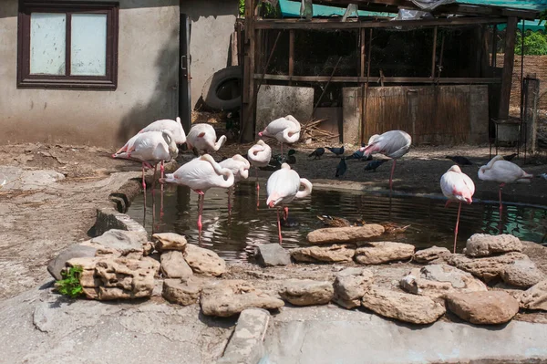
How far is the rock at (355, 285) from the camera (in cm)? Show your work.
Opposite edges: (351, 267), (351, 308)
Real size ≈ 26.9 cm
Size in the image = 308 - 267 = 41 px
Focal length ≈ 840 px
Distance = focal length × real size / size in the image = 840 × 26.9 / 41 = 551.1 cm
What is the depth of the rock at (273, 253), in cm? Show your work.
Opposite edges: (256, 255), (289, 253)
Real size ≈ 26.0 cm
Size in the image = √((289 - 256)² + (255 - 253)²) = 33 px
Distance = focal length × real size / size in the image = 840 × 26.0 / 33 = 661.8 cm
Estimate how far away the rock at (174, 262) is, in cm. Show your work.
Opposite edges: (160, 269), (192, 270)
Real size ≈ 22.2 cm
Size in the image = √((192 - 160)² + (270 - 269)²) = 32 px
Distance = focal length × real size / size in the image = 840 × 22.2 / 32 = 582.8 cm
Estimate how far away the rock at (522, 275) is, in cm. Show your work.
Opposite edges: (500, 274), (544, 274)
Real size ≈ 30.8 cm
Size in the image = 544 - 500 = 44 px
Distance = focal length × real size / size in the image = 840 × 30.8 / 44 = 588.0 cm
